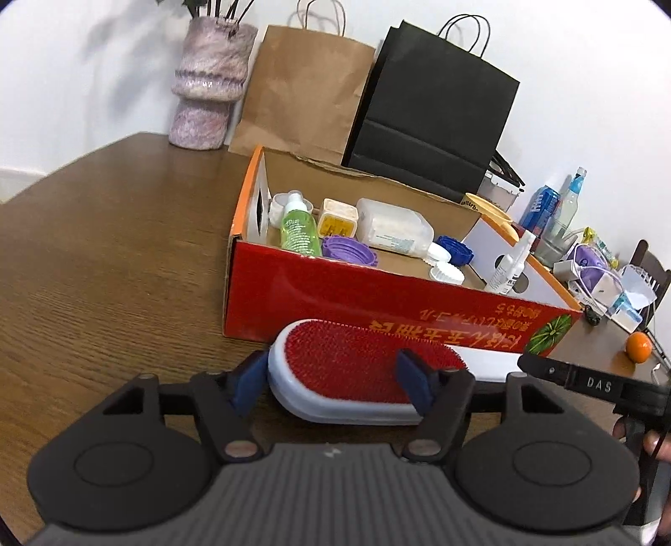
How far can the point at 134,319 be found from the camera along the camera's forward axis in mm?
171

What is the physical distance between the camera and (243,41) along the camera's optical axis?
1.292ft

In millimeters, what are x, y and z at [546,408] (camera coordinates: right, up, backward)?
(62, -38, -71)

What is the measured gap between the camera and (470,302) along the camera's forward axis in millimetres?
196

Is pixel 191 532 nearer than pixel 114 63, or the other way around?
pixel 191 532

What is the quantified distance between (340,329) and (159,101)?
2.107 feet

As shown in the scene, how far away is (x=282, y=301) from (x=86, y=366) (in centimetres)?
12.4

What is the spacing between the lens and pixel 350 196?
1.255ft

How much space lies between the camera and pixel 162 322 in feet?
0.586

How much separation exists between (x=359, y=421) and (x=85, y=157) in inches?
20.05

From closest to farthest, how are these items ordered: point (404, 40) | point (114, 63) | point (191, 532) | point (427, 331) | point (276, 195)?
point (191, 532) < point (427, 331) < point (276, 195) < point (404, 40) < point (114, 63)

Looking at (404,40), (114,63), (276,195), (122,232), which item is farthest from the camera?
(114,63)

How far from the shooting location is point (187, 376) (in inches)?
6.12

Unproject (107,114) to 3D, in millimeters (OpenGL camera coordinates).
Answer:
(-518, 379, -501)

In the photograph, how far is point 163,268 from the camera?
218 millimetres

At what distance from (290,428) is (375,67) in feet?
1.875

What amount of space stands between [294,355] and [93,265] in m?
0.177

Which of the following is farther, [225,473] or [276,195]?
[276,195]

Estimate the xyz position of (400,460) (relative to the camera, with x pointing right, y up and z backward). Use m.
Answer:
(0.014, -0.037, -0.056)

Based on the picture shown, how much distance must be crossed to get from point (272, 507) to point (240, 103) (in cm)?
63.4

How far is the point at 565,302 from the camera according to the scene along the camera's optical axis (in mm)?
269

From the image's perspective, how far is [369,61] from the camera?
457mm

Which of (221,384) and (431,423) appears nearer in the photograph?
(431,423)
